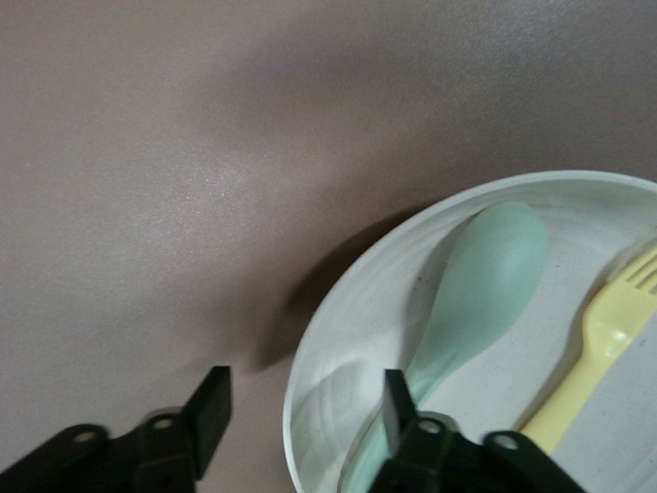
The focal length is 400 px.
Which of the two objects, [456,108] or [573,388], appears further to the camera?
[573,388]

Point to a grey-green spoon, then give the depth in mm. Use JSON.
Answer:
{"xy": [481, 289], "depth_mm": 150}

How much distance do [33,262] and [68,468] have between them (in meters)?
0.096

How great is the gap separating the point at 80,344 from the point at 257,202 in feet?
0.320

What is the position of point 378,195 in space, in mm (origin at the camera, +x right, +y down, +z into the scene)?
(18, -22, 157)

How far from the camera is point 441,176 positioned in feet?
0.514

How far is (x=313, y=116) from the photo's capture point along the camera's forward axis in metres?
0.149

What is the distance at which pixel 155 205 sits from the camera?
0.507 feet

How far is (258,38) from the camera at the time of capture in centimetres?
14.2

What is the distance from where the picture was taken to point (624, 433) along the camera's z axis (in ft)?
0.603

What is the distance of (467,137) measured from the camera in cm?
15.3

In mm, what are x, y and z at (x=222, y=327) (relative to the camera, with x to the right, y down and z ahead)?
(-46, 32, 168)

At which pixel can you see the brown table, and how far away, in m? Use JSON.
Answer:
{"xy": [154, 184], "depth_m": 0.152}

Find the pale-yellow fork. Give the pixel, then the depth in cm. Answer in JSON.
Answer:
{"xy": [601, 344], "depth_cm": 16.8}

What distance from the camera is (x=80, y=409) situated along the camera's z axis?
174mm

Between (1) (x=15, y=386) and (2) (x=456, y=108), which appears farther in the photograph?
(1) (x=15, y=386)

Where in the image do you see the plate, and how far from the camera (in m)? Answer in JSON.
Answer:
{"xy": [338, 328], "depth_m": 0.161}

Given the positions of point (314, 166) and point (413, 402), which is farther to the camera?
point (314, 166)

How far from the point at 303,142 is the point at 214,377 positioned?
9.4cm

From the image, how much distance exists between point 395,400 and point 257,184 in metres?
0.093

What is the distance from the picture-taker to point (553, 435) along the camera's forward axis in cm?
17.7
